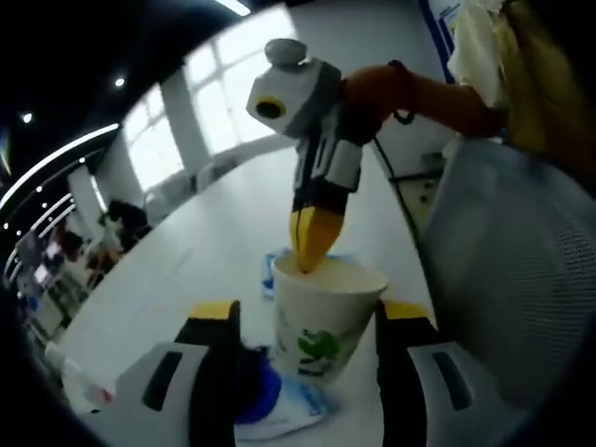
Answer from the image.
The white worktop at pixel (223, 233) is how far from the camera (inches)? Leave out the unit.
21.4
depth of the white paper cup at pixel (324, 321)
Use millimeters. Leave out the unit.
88
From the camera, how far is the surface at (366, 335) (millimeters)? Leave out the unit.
192
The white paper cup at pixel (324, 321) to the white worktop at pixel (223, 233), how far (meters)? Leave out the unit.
0.519
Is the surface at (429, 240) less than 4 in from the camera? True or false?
False.
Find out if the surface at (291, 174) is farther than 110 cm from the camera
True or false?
False.
